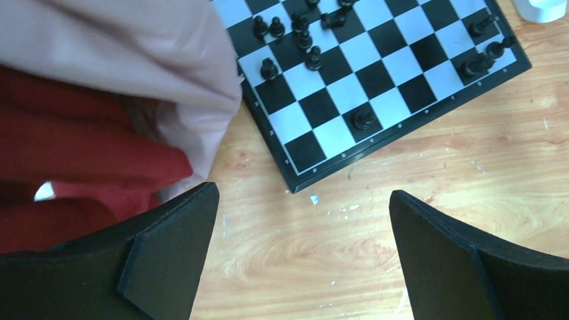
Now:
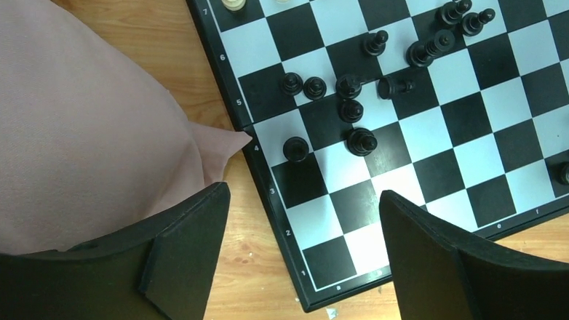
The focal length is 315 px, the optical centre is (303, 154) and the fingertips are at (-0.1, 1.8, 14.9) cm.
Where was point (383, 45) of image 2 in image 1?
out of view
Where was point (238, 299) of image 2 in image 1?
[242, 195]
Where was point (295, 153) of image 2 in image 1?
[269, 73]
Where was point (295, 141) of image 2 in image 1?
[268, 64]
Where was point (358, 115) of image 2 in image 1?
[309, 42]
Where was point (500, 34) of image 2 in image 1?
out of view
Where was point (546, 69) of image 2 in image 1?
out of view
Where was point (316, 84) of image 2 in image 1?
[277, 24]
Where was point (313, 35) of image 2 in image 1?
out of view
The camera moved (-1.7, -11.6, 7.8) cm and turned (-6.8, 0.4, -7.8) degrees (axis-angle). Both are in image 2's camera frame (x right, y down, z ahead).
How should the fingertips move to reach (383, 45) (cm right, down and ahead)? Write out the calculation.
Same point in image 1: out of view, so can't triangulate
Depth by eye: about 21.0 cm
Right of the camera = (x - centre x) * depth / focal length = (383 - 303) * 21.0 / 315 = 5.3 cm
Down from the camera = (y - centre y) * depth / focal length = (45 - 154) * 21.0 / 315 = -7.3 cm
Offset = (right, down, depth) - fingertips = (5.3, -7.3, 21.0) - (-0.1, 1.8, 14.9) = (5.4, -9.1, 6.1) cm
If I closed now, would that point be between the fingertips? no
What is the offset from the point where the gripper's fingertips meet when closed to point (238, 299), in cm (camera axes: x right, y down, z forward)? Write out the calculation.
Same point in image 1: (242, 195)
Lens distortion: small
Corrected for the turn = (242, 195) rotated by (6.8, -0.4, 7.8) degrees = (238, 149)
Parallax in y = 149 - 299 = -150 px
Pixels from centre = 149 - 154 = -5 px
Depth = (focal length * move down - pixels from centre * move ahead) / parallax = (315 * (-11.6) - (-5) * 7.8) / (-150) = (-3654 - (-39)) / (-150) = -3615 / (-150) = 24.1 cm
Right of the camera: about -5.1 cm
Down from the camera: about 11.2 cm
Offset = (right, down, depth) - fingertips = (-5.1, 11.2, 24.1) - (-0.1, 1.8, 14.9) = (-5.0, 9.4, 9.2) cm
If I closed now, would that point be between the fingertips? no
